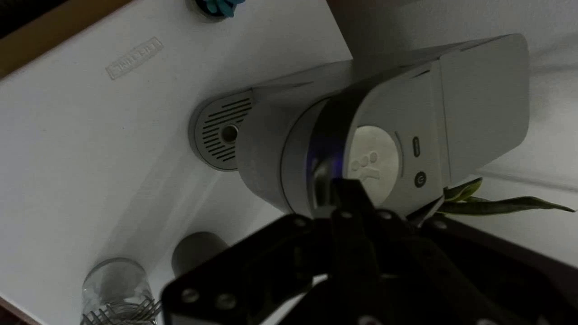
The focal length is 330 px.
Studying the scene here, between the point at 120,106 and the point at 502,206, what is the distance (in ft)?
1.686

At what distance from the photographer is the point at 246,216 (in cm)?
53.6

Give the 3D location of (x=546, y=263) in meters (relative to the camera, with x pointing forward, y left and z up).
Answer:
(0.100, -0.077, -0.030)

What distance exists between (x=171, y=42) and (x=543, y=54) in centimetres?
58.5

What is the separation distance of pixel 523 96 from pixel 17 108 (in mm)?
535

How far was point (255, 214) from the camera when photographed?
543 mm

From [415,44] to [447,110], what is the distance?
0.514 metres

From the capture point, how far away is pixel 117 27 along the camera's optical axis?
40.7cm

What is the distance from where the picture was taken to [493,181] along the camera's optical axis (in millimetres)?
808

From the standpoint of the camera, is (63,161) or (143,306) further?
(63,161)

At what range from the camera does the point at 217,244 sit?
463 mm

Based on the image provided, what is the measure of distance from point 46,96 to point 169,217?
0.211m

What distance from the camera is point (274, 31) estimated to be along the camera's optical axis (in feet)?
1.668

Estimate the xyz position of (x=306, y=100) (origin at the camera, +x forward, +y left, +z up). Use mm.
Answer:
(247, -13, 47)

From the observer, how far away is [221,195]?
0.509m

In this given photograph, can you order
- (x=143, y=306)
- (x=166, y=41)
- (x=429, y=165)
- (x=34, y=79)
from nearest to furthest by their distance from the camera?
(x=429, y=165), (x=143, y=306), (x=34, y=79), (x=166, y=41)

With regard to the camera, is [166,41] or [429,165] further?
[166,41]

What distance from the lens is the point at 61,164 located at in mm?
402

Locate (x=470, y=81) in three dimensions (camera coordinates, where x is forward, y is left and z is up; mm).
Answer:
(283, -154, 70)

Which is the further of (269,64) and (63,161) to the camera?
(269,64)

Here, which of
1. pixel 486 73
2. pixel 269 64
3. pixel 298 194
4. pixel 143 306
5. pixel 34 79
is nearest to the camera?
pixel 298 194

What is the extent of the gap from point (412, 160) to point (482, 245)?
0.152m

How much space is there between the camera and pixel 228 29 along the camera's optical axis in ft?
1.552
